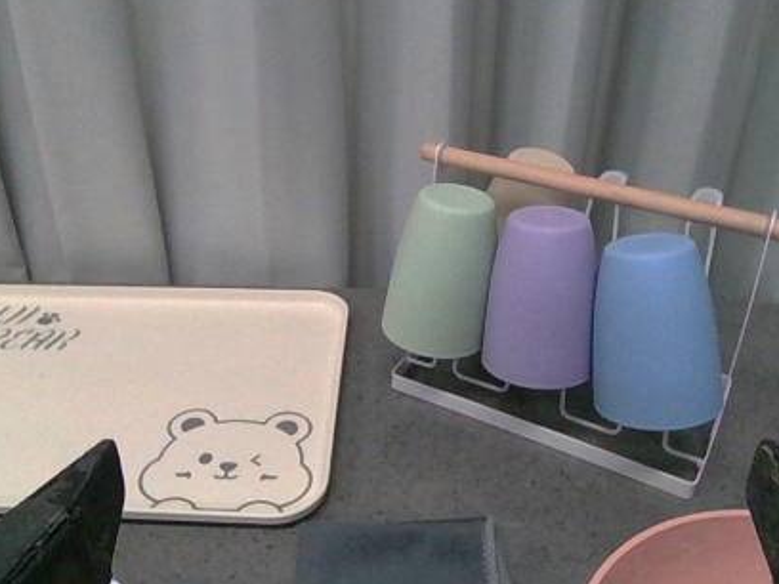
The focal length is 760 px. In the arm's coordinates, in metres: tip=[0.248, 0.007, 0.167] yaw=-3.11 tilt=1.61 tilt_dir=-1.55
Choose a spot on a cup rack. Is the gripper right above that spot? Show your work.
Cup rack: pixel (644, 193)
Going straight down, the gripper lands: below the picture
Gap right in the picture ≈ 0.175 m
Gap up in the picture ≈ 0.388 m
Picture right, in the arm's axes = (cos(yaw), sin(yaw)) = (cos(-3.11), sin(-3.11)) = (-1.000, -0.032)
Picture up, in the arm's axes = (-sin(yaw), cos(yaw)) = (0.032, -1.000)
Move = gap right × picture right + gap up × picture up = 0.175 × (-1.000, -0.032) + 0.388 × (0.032, -1.000) = (-0.163, -0.394) m
Goal = tip + move = (0.248, 0.007) + (-0.163, -0.394) = (0.085, -0.387) m
Length of the move = √((-0.163)² + (-0.394)²) = 0.426 m
Lined up (within 0.02 m)? 0.426 ≥ 0.02, so no
